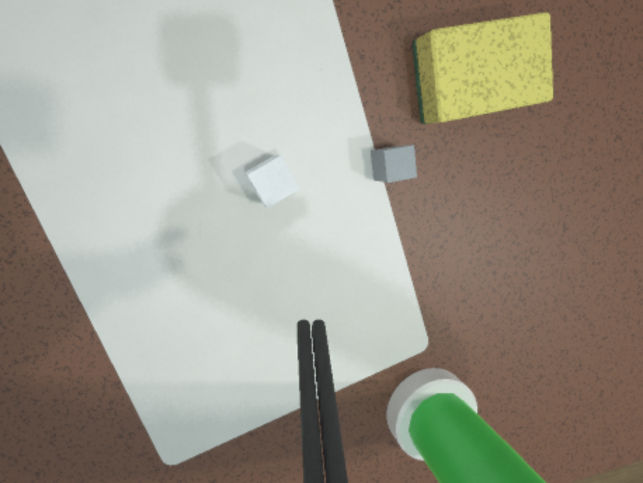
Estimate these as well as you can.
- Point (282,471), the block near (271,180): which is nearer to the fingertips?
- The block near (271,180)
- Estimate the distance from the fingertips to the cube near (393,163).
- 19.5 centimetres
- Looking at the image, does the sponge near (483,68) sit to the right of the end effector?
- Yes
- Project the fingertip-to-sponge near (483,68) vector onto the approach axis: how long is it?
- 21.2 centimetres
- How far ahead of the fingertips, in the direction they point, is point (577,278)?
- 21.4 centimetres
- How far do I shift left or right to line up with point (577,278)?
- 30.7 centimetres to the right
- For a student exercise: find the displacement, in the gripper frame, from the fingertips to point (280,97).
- 1.4 centimetres to the left, 6.2 centimetres up, 20.2 centimetres forward
